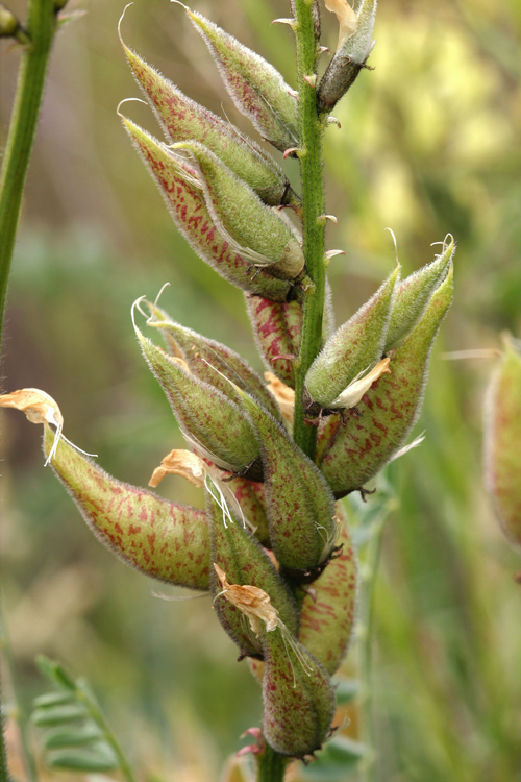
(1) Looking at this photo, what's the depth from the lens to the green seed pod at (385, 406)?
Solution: Approx. 10.1 cm.
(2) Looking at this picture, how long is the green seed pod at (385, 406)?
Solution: Approx. 2.1 cm.
